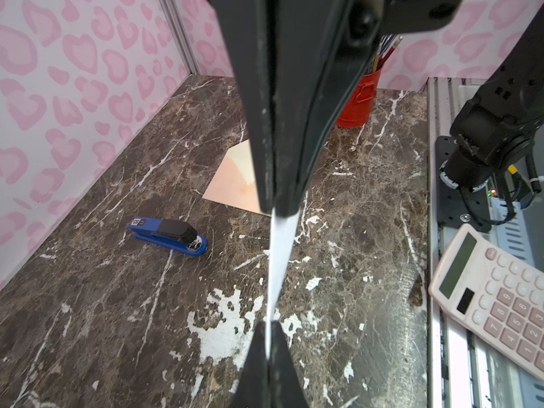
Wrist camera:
**How far does the spot at pixel x=315, y=287 lie from the point of view of this shot?**
13.9 in

**Any idea how far the spot at pixel x=139, y=228 is from the spot at pixel x=315, y=287?**
12.4 in

**Q: distance between the spot at pixel x=511, y=96 and the spot at pixel x=27, y=218?**
32.5 in

**Determine whether the spot at pixel x=461, y=269 is positioned at a distance of less than 9 in from the camera.**
No

**In this image, is the spot at pixel x=139, y=228 over 9.6 in away from the camera?**
Yes

**distance from camera to the spot at pixel x=358, y=345?**
12.1 in

